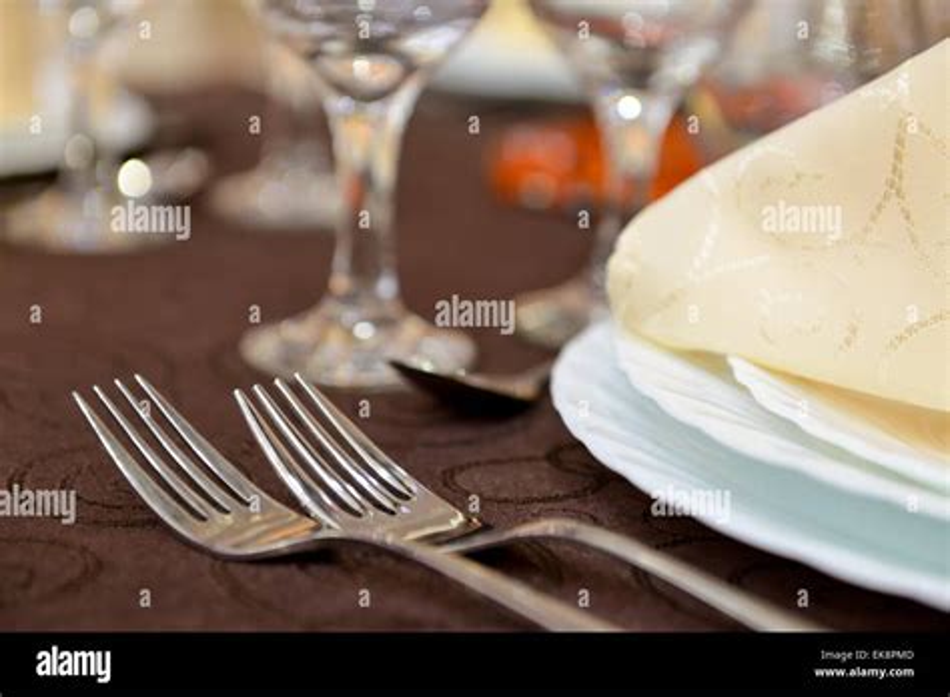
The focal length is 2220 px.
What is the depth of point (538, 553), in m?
0.544
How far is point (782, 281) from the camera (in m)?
0.588
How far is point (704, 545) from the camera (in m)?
0.552
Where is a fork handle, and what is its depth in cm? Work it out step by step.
Pixel: (648, 563)
Endpoints: (439, 547), (824, 627)
Size in the image = √((824 - 439)² + (627 - 547)²) = 393 px
Physical size ≈ 9.0 cm
Depth = focal length · physical size / size in the image = 2220 · 9.0 / 393 = 50.8 cm
